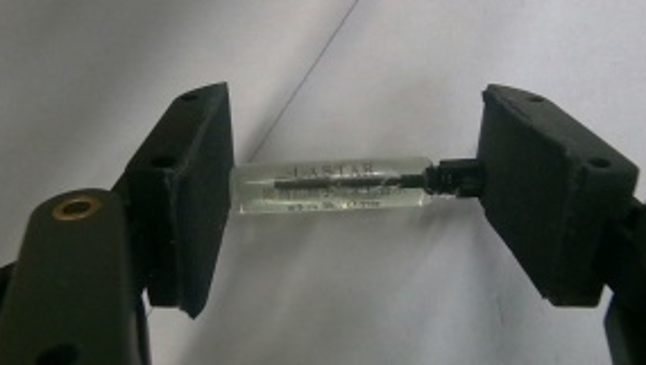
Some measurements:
The point at (x=397, y=21) and the point at (x=80, y=255): distance in inches?
=> Roughly 3.7 inches in a straight line.
Say which is nearer to the lens: the white table at (x=547, y=19) or the point at (x=629, y=313). It may not be in the frame, in which case answer "can't see it".
=> Going with the point at (x=629, y=313).
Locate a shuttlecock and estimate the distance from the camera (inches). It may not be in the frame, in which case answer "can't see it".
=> can't see it
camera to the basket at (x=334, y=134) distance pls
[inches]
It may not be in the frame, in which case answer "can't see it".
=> can't see it
